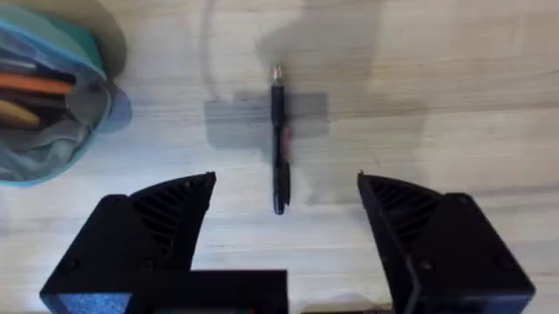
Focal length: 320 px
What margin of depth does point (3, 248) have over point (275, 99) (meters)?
About 0.078 m
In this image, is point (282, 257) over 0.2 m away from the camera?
Yes
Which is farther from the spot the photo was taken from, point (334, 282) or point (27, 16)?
Point (334, 282)
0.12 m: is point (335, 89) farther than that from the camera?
Yes
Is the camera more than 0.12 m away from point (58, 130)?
Yes
